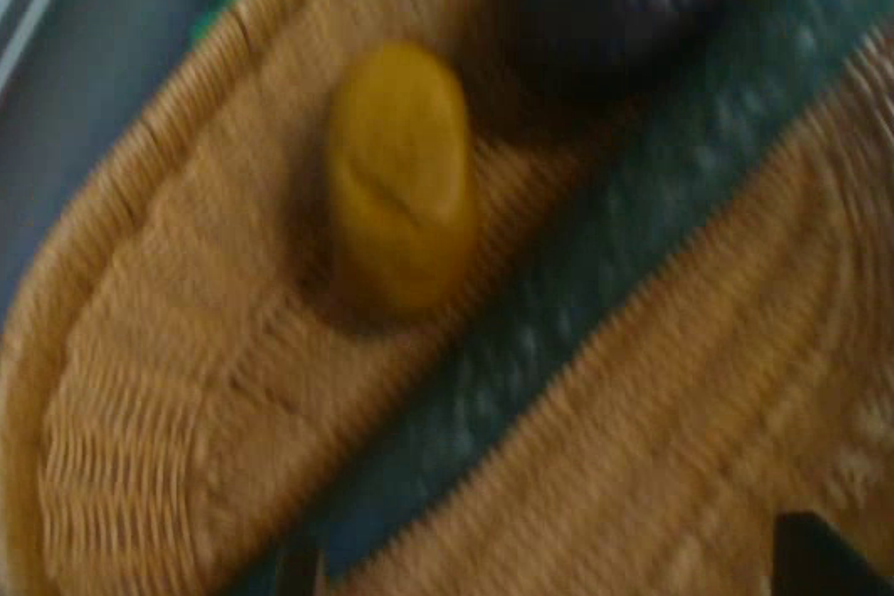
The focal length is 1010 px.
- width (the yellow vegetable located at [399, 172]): 0.047 meters.
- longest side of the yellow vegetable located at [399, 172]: 0.091 meters.
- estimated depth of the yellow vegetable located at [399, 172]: 0.322 meters.
